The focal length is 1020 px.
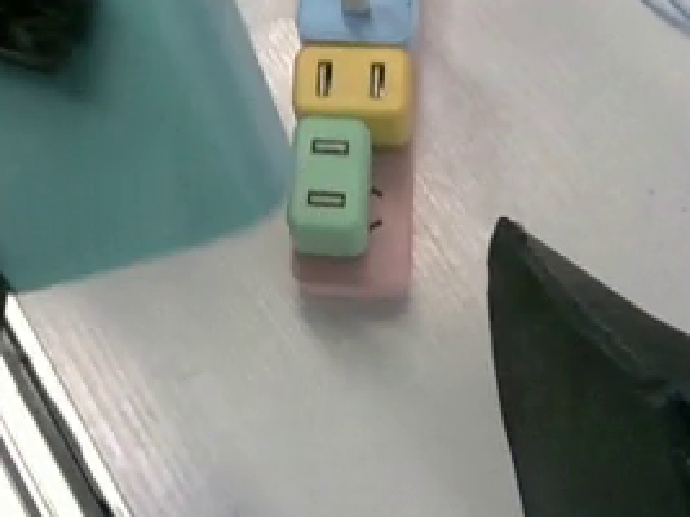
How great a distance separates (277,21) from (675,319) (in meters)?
0.199

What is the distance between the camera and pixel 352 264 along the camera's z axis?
1.219 feet

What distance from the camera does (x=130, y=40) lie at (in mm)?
121

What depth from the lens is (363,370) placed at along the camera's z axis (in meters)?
0.393

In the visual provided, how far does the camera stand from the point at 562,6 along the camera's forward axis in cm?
42.3

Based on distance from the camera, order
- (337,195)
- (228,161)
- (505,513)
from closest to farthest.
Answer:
(228,161) → (337,195) → (505,513)

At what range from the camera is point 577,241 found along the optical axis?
400 mm

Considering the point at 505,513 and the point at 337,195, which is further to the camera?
the point at 505,513

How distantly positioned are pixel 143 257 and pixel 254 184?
0.018 meters

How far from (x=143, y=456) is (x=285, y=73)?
0.534ft

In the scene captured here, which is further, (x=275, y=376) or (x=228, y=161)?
(x=275, y=376)

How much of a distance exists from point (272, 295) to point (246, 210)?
0.892 ft

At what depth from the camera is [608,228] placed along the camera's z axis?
400 millimetres

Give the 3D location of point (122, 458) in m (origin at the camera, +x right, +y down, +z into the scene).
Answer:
(-0.084, 0.075, 0.391)

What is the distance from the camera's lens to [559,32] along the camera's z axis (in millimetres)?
420

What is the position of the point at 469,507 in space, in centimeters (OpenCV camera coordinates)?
(4.3, 8.8, 38.0)

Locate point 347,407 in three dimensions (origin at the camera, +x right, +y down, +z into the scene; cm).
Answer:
(0.0, 5.4, 39.1)

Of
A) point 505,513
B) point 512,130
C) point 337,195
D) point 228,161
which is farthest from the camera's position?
point 512,130

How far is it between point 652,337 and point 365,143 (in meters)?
0.240

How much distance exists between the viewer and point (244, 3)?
1.415ft

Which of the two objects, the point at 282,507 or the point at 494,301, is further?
the point at 282,507

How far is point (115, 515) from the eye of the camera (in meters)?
0.386

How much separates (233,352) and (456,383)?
85mm
